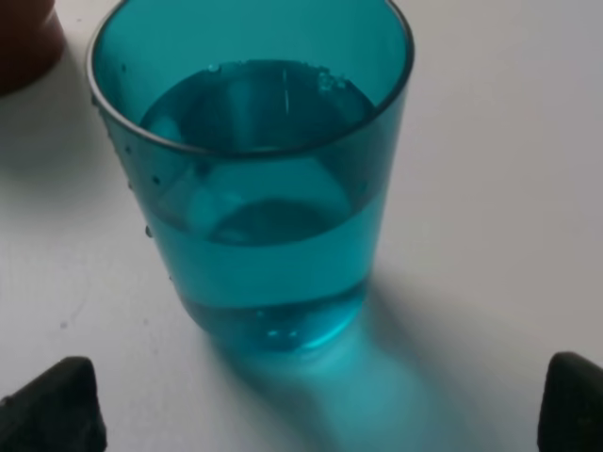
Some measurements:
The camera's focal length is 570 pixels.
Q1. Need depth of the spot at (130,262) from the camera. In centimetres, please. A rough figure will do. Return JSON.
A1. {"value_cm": 20}

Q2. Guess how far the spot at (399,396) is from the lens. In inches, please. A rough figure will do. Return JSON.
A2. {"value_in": 7}

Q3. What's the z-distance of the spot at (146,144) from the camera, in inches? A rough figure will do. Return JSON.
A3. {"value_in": 4}

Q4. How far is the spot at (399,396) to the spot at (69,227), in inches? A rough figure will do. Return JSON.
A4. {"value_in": 5}

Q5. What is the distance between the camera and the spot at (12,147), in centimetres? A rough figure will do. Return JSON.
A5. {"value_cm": 24}

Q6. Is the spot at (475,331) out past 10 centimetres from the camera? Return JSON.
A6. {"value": true}

